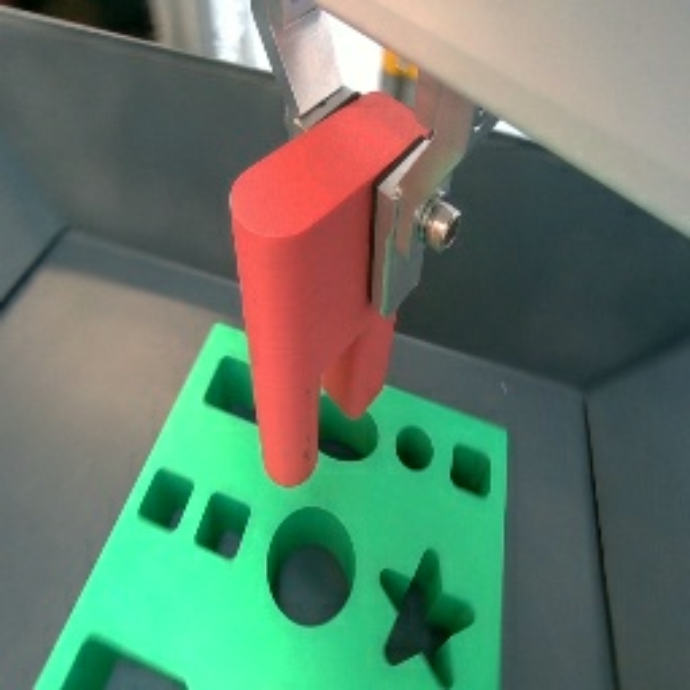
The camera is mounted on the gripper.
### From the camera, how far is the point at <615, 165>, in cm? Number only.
6.3

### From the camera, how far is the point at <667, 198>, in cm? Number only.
6.1

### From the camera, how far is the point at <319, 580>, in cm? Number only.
29.0

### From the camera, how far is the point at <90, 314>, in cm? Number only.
39.4

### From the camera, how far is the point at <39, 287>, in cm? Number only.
40.5

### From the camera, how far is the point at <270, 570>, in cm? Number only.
26.5

